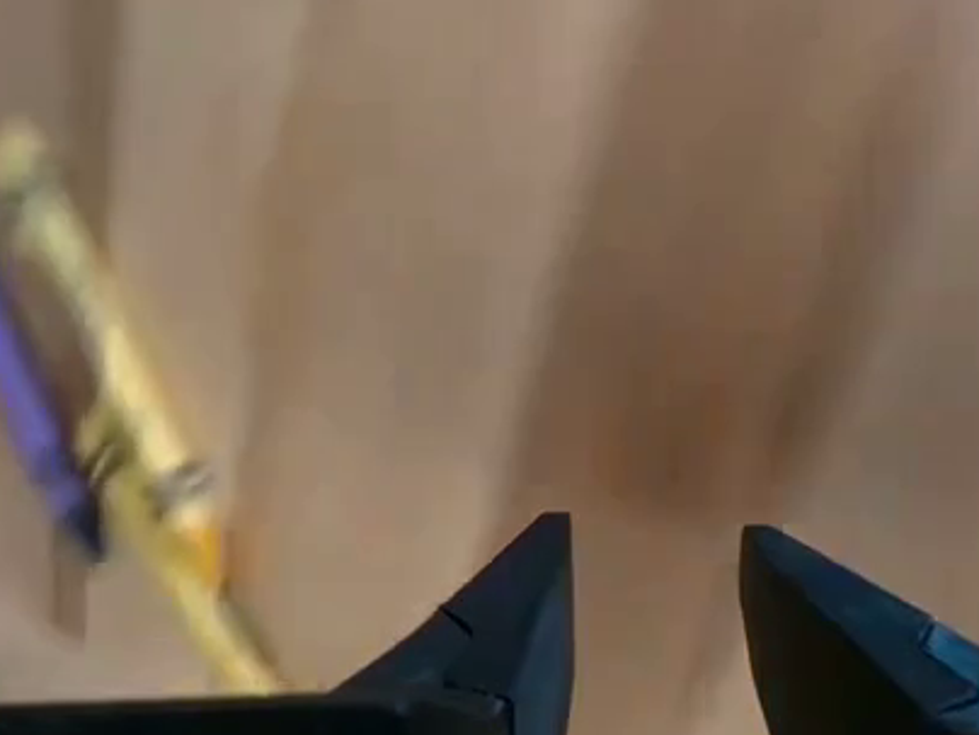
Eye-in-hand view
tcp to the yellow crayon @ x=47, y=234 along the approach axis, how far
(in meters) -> about 0.058 m
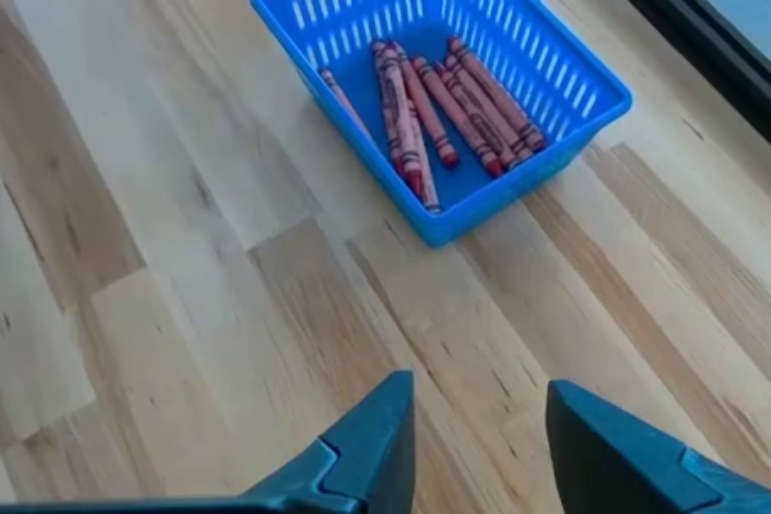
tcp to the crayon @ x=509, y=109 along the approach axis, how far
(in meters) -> about 0.217 m
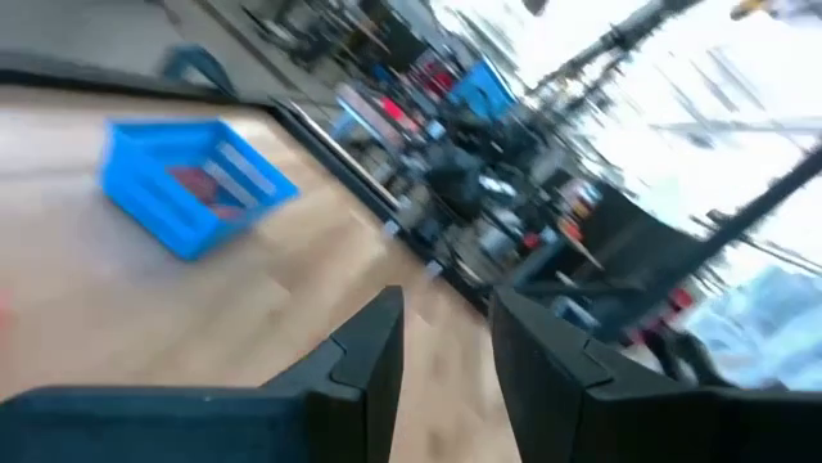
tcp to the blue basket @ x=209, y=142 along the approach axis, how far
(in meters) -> about 0.341 m
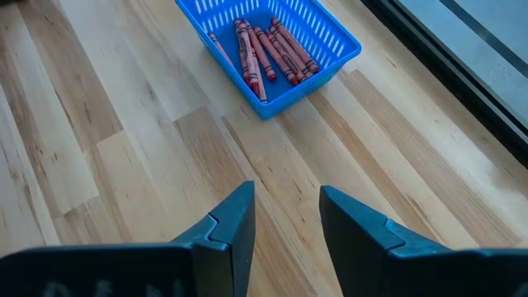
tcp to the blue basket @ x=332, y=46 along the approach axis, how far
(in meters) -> about 0.192 m
